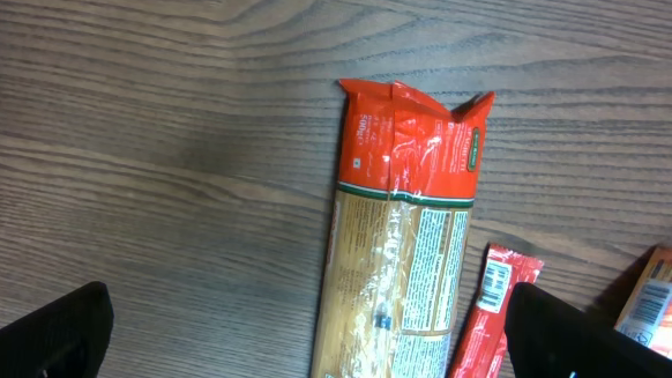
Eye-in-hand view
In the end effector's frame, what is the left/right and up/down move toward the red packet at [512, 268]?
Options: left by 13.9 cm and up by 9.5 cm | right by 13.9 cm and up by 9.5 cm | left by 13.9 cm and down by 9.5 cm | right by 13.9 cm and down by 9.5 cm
right by 13.9 cm and down by 9.5 cm
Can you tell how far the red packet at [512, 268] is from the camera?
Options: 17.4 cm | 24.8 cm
24.8 cm
